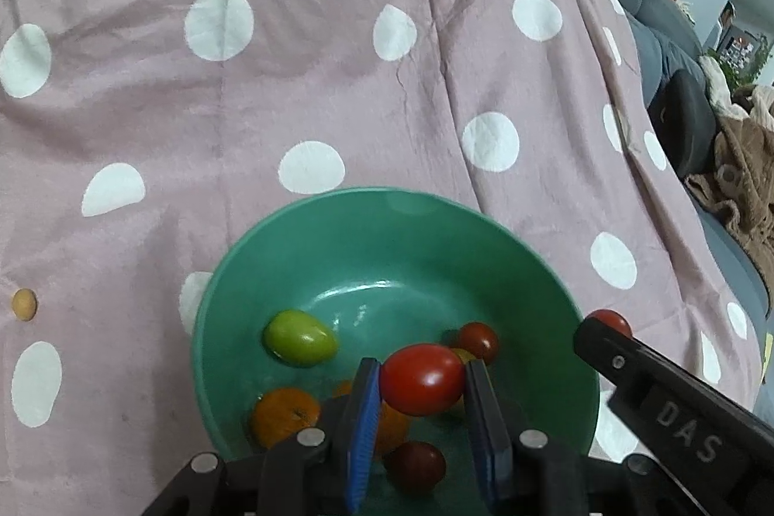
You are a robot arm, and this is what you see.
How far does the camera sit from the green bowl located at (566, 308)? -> Somewhere near 20.2 centimeters.
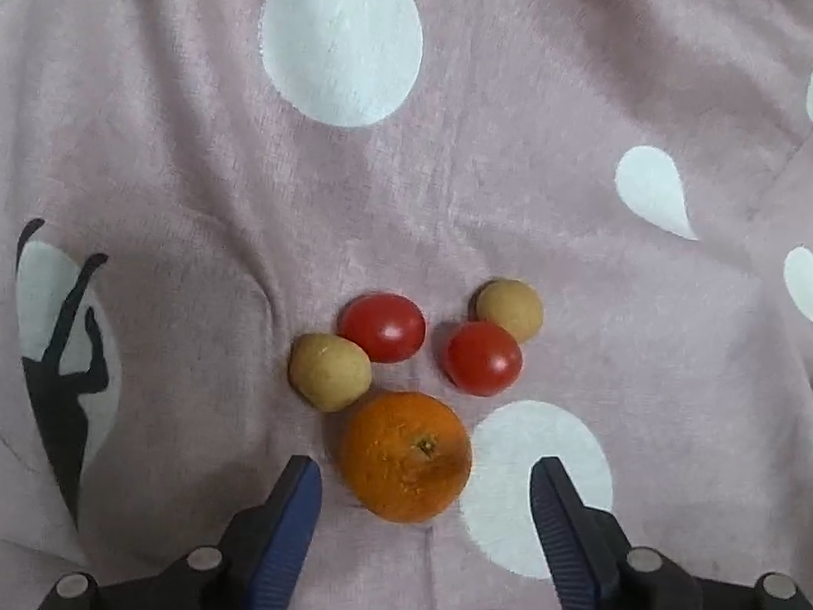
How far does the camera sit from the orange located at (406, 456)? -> Somewhere near 13.2 centimeters.
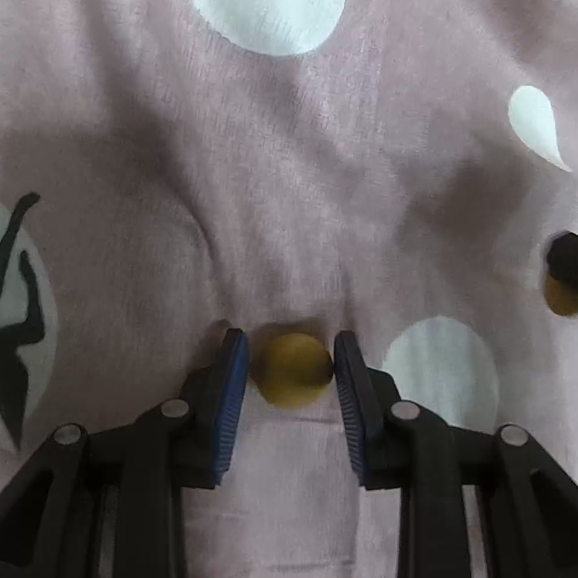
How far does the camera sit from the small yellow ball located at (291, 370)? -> Somewhere near 11.5 centimeters.
